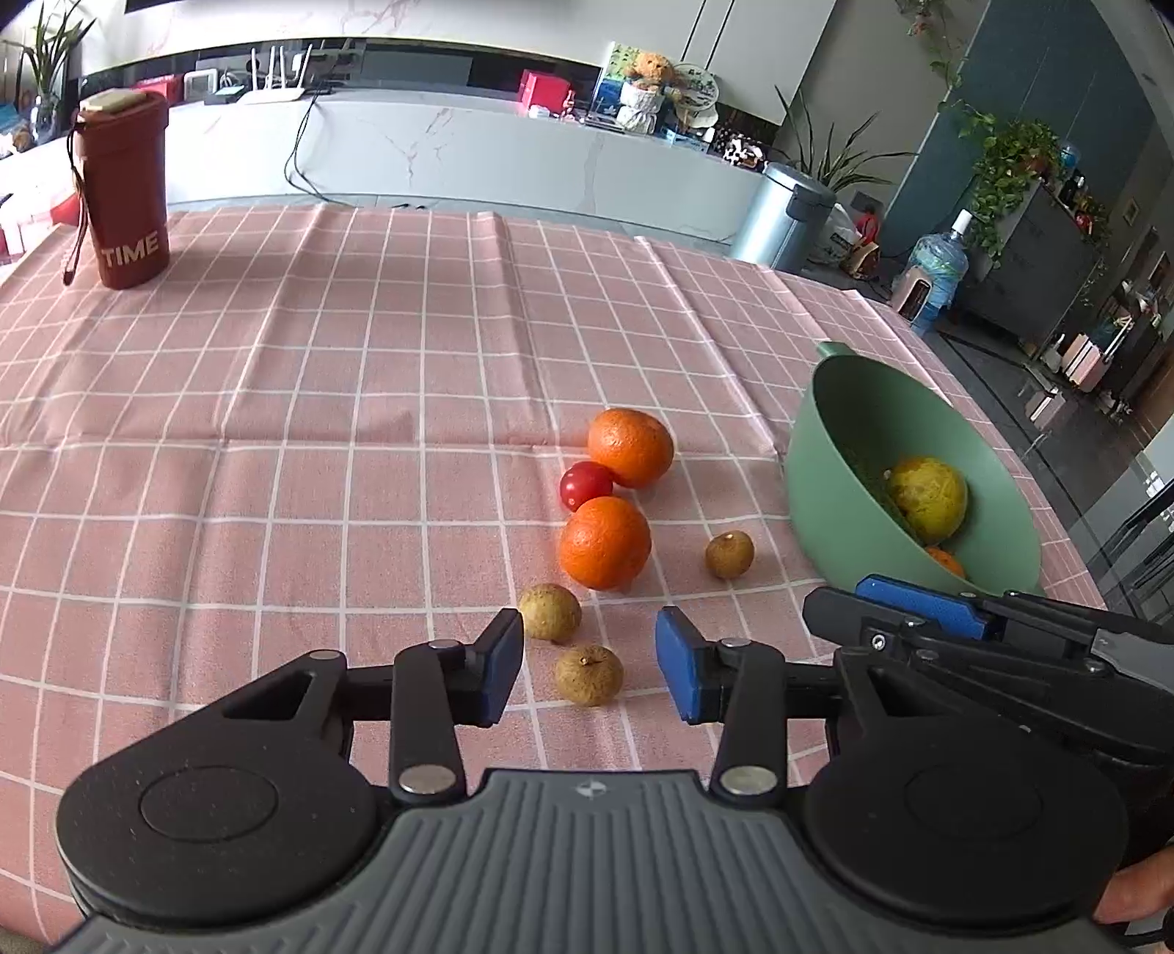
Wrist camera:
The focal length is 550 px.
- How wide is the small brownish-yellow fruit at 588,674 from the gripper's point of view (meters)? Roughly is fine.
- 0.03 meters
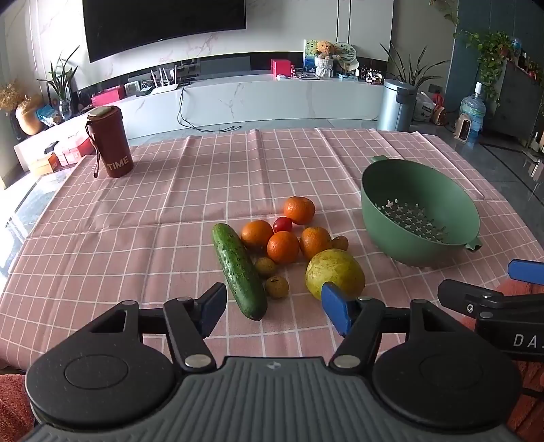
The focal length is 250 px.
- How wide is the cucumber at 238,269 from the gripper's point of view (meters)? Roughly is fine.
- 0.04 meters
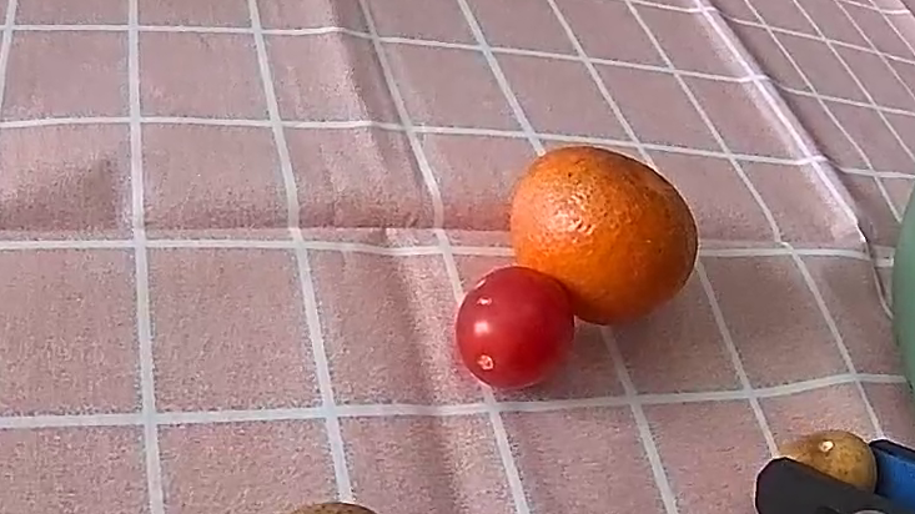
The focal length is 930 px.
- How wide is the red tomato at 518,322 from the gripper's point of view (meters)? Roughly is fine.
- 0.03 meters
